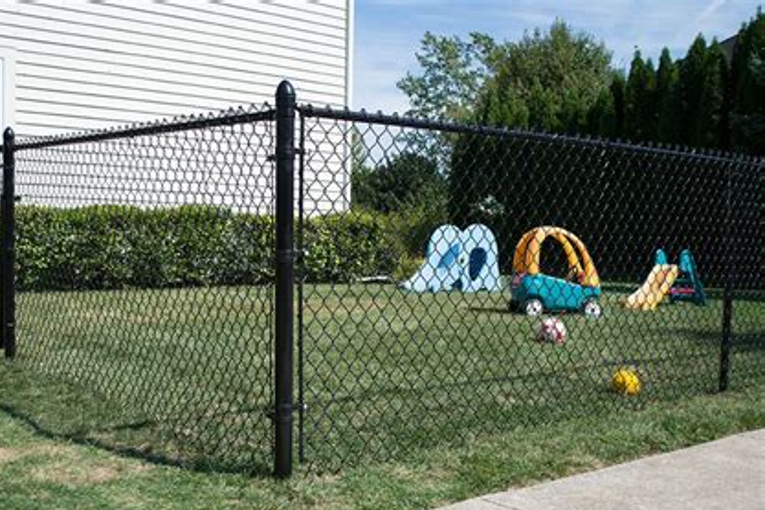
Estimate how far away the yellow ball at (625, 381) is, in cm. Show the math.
Edge pixels: (611, 382), (641, 382)
True size: about 17.9 cm
Size in pixels = 641 - 611 = 30 px
Focal length: about 870 px
Depth = focal length * true size / size in pixels = 870 * 17.9 / 30 = 519.1 cm
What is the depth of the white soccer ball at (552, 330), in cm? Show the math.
Edge pixels: (536, 332), (567, 332)
True size: about 26.0 cm
Size in pixels = 567 - 536 = 31 px
Depth = focal length * true size / size in pixels = 870 * 26.0 / 31 = 729.7 cm
